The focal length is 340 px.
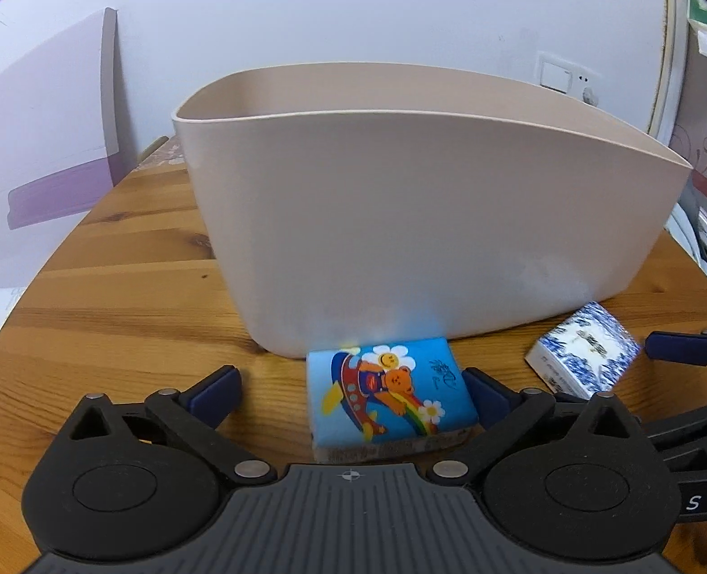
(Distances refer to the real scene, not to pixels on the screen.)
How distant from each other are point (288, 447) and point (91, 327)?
0.158m

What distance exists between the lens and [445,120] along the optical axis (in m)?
0.078

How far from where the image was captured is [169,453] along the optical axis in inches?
2.32

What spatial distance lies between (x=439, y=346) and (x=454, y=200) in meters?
0.072

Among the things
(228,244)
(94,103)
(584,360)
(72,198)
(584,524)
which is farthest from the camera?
(72,198)

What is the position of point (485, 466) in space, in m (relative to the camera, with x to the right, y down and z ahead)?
(0.028, 0.038, 0.060)

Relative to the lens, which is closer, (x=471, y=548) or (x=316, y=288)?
(x=471, y=548)

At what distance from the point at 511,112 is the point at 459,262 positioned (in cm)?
24.9

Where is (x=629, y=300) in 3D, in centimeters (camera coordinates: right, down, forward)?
(21.6, 1.0, 19.8)

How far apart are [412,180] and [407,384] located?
0.076 meters

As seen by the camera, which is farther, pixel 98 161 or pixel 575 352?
pixel 98 161

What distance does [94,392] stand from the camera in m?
0.139

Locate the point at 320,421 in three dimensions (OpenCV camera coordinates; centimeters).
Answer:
(-1.2, 4.8, 11.4)

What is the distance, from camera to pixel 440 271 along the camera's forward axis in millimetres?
122

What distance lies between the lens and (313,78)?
22.8cm

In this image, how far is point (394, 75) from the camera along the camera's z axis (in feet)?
0.787

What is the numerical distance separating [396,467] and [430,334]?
95 mm

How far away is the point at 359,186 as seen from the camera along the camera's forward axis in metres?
0.091

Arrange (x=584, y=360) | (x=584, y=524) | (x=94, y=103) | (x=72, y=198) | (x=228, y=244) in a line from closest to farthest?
(x=584, y=524) < (x=228, y=244) < (x=584, y=360) < (x=94, y=103) < (x=72, y=198)

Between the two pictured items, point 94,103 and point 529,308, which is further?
point 94,103

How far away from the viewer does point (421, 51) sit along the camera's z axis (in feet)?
1.528

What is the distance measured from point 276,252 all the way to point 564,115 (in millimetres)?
296

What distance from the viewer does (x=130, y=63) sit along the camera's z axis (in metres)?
0.409
